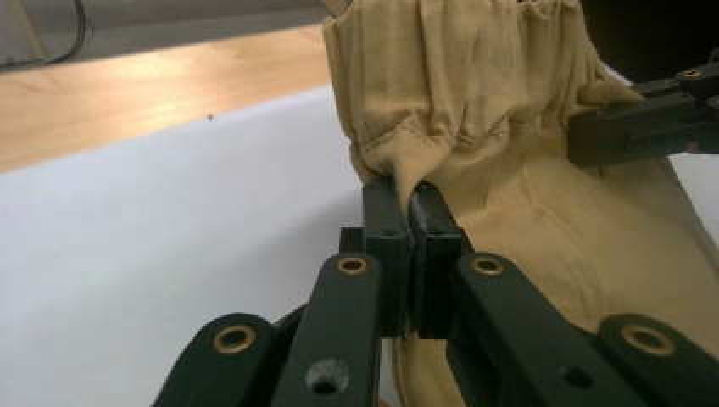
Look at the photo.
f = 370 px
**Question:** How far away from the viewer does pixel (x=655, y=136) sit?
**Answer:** ~5.1 inches

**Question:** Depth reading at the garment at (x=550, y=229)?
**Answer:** ~5.2 inches

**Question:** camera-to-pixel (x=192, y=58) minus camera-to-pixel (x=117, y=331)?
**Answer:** ~5.4 inches

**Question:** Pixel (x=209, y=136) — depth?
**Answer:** ~8.1 inches

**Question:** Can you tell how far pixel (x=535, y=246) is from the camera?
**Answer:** ~5.0 inches

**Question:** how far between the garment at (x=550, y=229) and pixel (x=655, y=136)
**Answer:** ~1.9 inches

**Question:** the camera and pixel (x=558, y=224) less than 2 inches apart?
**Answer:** no

